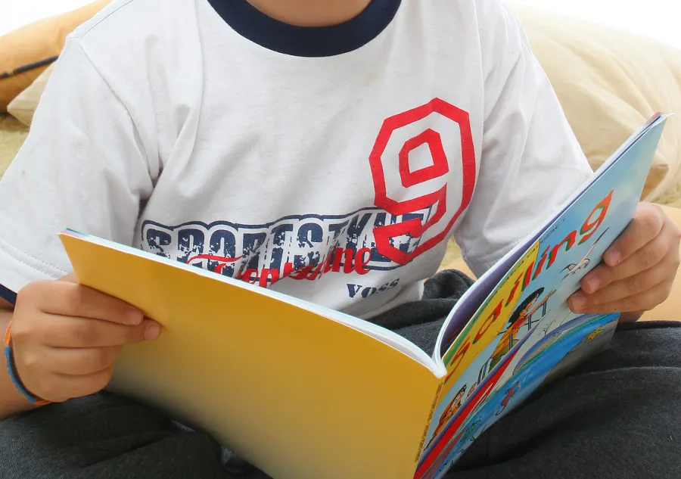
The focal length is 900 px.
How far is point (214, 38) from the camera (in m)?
0.552
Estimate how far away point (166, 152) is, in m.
0.552
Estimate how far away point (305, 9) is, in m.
0.549
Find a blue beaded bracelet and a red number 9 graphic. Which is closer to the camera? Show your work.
Blue beaded bracelet: pixel (13, 370), depth ≈ 51.1 cm
Red number 9 graphic: pixel (421, 178), depth ≈ 61.1 cm
Depths: 51.1 < 61.1
Closer: blue beaded bracelet
